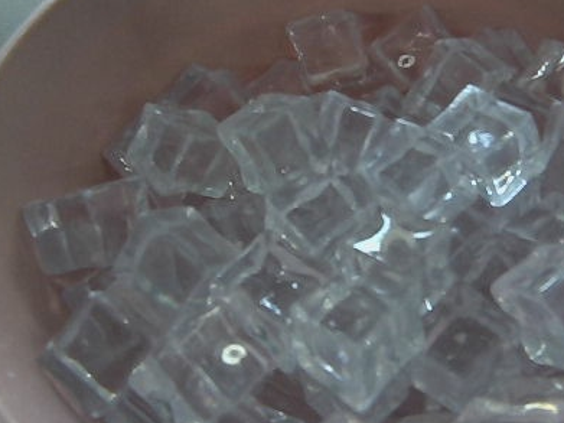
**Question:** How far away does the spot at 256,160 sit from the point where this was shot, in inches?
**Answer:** 8.3

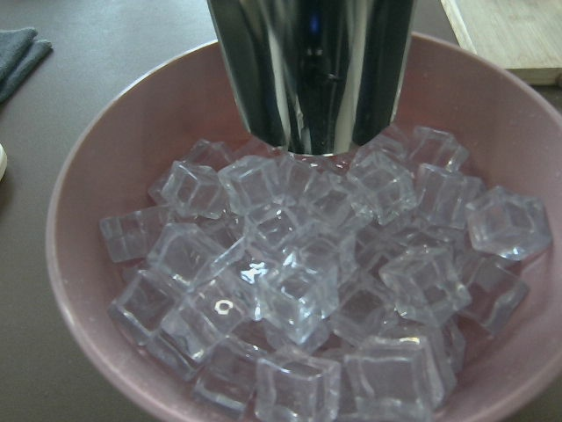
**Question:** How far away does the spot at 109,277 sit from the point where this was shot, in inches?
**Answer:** 7.2

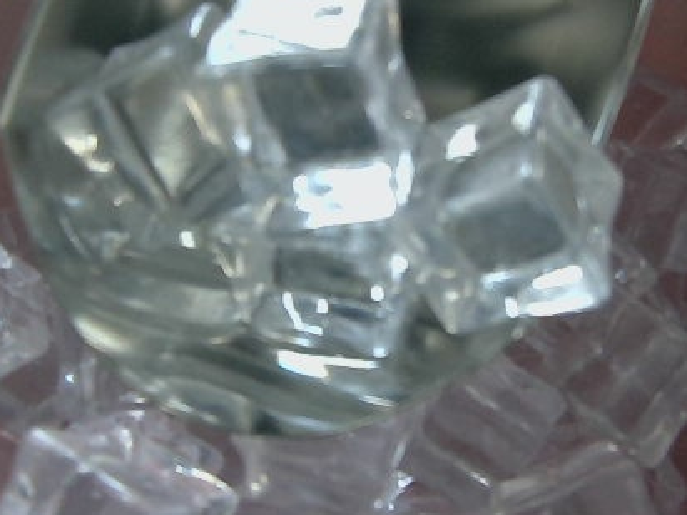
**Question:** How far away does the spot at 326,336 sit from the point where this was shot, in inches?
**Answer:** 5.1

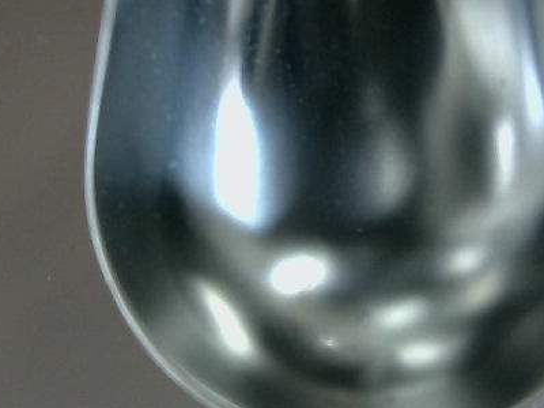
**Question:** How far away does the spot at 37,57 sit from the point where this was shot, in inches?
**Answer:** 11.8

